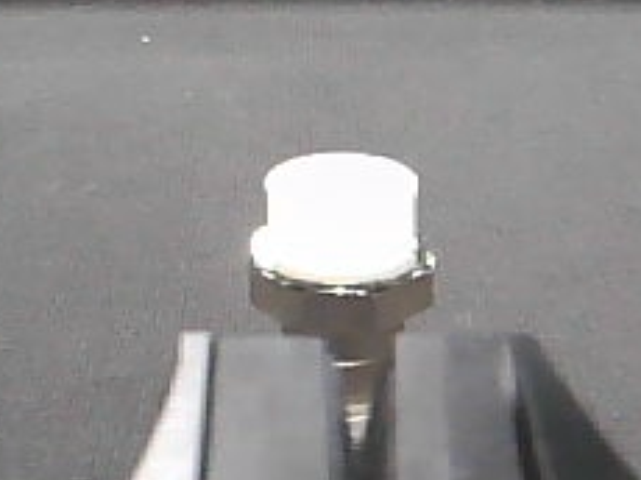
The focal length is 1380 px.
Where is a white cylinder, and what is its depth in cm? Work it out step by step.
Position in the image: (338, 227)
Opposite edges: (268, 219), (416, 219)
Size in pixels = 416 - 268 = 148 px
Physical size ~ 3.9 cm
Distance = focal length * physical size / size in pixels = 1380 * 3.9 / 148 = 36.4 cm
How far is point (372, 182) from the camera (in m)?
0.361
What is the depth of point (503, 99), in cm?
71.3
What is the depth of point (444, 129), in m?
0.669
